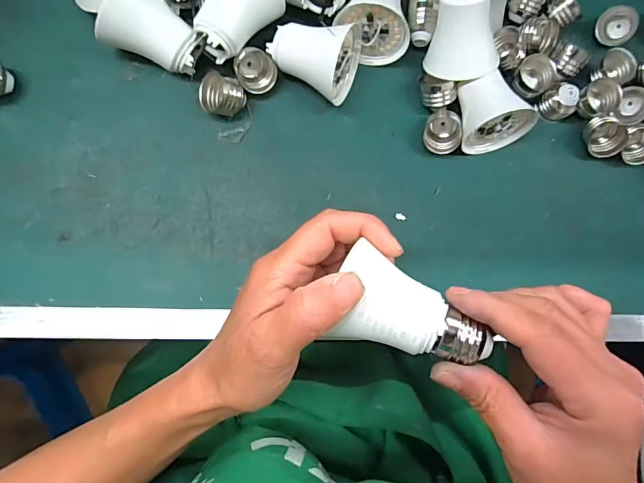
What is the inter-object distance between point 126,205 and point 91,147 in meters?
0.047

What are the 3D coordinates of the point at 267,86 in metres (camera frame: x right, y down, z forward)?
(-0.038, -0.109, 0.305)

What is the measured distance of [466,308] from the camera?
0.631 feet

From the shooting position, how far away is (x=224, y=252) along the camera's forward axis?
0.999ft

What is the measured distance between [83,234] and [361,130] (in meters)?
0.205

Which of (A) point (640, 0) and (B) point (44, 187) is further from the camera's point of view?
(A) point (640, 0)

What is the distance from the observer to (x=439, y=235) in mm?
313

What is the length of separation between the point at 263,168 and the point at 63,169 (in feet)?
0.441

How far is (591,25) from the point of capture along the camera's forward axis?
326 millimetres

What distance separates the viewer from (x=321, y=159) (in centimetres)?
31.1

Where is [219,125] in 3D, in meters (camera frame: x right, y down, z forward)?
(-0.072, -0.082, 0.310)

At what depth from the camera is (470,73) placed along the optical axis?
294 millimetres

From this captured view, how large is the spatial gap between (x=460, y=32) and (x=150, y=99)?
0.218m

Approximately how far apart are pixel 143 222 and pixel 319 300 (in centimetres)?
17.6

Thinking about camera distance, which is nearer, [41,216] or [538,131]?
[41,216]

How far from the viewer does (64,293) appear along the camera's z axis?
0.292 metres

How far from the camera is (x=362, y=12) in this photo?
28.6cm

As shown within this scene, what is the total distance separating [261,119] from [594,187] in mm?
257

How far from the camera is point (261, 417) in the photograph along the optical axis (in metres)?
0.315

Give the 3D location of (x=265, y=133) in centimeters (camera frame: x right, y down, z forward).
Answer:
(-4.0, -7.8, 31.1)
